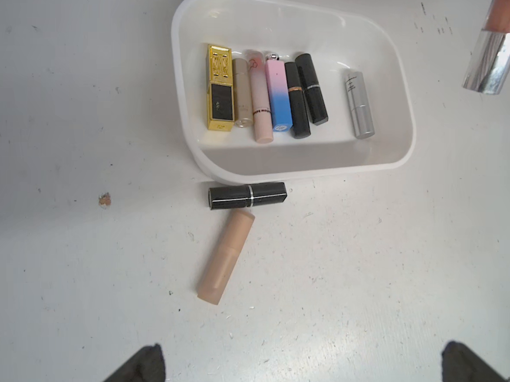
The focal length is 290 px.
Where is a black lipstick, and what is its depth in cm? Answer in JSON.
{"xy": [248, 195], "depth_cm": 28.8}
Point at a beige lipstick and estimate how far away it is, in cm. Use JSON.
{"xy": [225, 256], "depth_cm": 27.8}
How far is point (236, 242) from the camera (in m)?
0.284
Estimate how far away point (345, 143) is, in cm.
37.3
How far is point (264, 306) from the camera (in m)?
0.297
